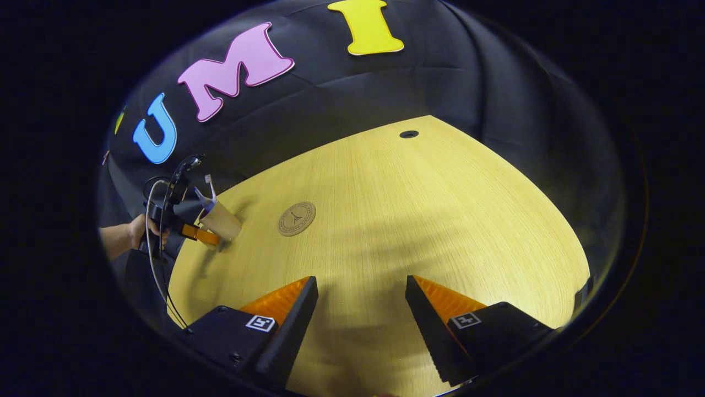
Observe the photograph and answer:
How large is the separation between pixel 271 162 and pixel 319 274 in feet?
1.73

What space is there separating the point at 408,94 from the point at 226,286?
74.7 centimetres

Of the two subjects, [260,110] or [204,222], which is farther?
[260,110]

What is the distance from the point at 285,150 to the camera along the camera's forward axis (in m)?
0.56

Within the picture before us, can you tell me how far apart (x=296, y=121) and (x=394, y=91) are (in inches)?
12.51

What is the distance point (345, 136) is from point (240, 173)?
444 mm

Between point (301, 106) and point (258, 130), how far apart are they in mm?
170

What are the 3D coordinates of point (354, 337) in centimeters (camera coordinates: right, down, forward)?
(0.2, 17.3, 14.6)

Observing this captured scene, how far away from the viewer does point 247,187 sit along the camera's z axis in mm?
558

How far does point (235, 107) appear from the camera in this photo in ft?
1.22

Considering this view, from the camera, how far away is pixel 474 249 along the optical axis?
0.18 metres

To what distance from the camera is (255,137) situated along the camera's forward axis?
0.48 m

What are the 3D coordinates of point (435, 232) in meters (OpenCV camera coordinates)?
(0.110, 0.044, 0.216)

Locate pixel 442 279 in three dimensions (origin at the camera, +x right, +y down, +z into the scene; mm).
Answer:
(102, 98, 167)

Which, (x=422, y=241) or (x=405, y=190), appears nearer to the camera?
(x=422, y=241)

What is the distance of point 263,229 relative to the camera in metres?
0.35

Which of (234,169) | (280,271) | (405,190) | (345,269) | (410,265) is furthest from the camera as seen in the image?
(234,169)

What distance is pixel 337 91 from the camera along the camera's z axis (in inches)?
16.15

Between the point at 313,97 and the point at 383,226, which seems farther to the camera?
the point at 313,97

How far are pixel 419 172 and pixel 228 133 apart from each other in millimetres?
592

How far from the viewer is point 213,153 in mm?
478

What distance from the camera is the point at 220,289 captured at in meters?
0.25

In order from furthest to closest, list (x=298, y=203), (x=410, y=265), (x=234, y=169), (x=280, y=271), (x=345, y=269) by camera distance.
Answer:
(x=234, y=169)
(x=298, y=203)
(x=280, y=271)
(x=345, y=269)
(x=410, y=265)
